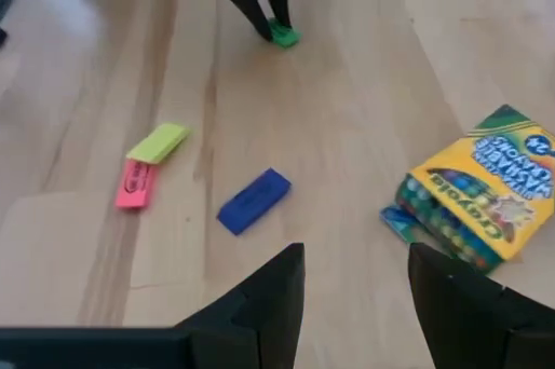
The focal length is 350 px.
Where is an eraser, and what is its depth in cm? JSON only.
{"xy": [245, 208], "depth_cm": 22.8}
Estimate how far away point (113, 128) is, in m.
0.28
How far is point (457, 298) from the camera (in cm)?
7.5
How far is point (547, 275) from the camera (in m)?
0.20
